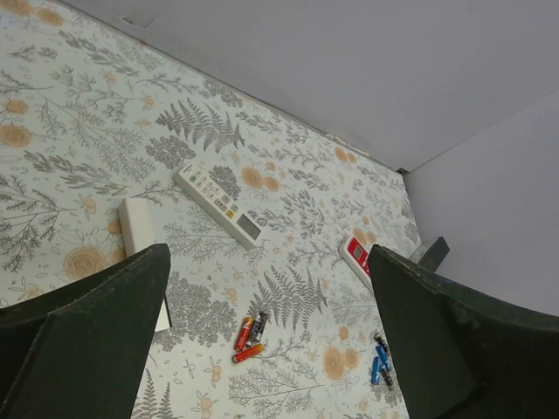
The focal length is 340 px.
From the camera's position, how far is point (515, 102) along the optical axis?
0.764 metres

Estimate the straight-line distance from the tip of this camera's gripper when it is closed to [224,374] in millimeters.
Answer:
306

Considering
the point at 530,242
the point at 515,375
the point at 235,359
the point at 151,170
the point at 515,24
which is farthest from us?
the point at 530,242

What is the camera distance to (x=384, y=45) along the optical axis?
61.7 cm

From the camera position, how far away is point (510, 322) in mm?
67

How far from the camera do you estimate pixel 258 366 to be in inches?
16.81

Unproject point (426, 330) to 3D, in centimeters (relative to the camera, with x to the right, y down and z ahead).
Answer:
(4.3, 3.3, 9.5)

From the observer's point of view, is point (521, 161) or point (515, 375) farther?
point (521, 161)

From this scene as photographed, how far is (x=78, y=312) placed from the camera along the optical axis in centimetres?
8.1

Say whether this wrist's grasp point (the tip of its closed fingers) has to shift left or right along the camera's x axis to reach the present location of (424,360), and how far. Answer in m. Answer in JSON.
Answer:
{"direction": "right", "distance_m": 0.044}

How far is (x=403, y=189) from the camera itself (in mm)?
902

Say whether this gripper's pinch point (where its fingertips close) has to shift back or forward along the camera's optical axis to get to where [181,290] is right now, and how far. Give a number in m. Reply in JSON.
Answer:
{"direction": "forward", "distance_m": 0.258}

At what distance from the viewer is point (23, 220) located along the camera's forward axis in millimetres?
336

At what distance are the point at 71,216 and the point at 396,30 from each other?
23.05 inches

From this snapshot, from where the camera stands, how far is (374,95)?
71.9cm

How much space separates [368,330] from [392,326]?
1.649 feet

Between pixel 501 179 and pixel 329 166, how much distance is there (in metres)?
0.407

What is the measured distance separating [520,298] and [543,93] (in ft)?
1.478

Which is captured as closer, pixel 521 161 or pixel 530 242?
pixel 530 242

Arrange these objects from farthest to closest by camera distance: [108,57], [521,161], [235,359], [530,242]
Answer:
[521,161] → [530,242] → [108,57] → [235,359]

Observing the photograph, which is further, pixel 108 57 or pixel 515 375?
pixel 108 57

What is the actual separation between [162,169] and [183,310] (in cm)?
18.9

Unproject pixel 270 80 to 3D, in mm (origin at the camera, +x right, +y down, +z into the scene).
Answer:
(-5, -256, 663)

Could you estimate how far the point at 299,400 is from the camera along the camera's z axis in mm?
443

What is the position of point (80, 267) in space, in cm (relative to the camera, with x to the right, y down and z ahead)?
(-19.8, 5.7, 35.0)

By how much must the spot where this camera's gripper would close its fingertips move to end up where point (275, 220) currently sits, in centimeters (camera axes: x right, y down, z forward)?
(0.6, -0.6, 40.7)

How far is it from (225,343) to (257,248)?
0.478 feet
